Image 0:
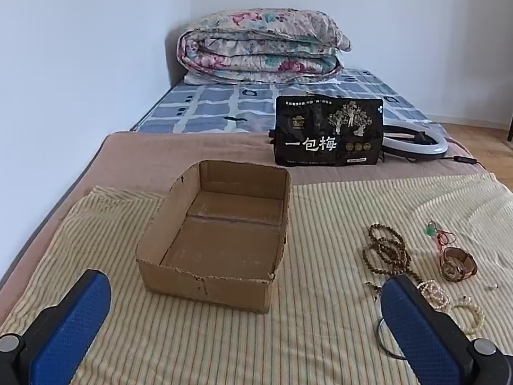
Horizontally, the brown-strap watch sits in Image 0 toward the right.
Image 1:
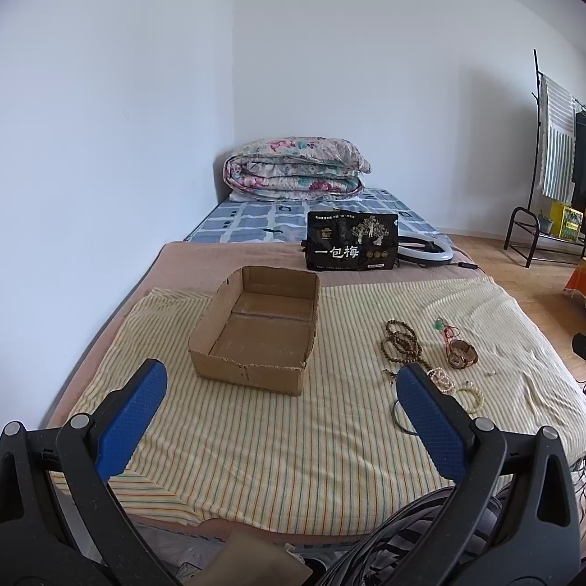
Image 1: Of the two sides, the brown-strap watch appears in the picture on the right.
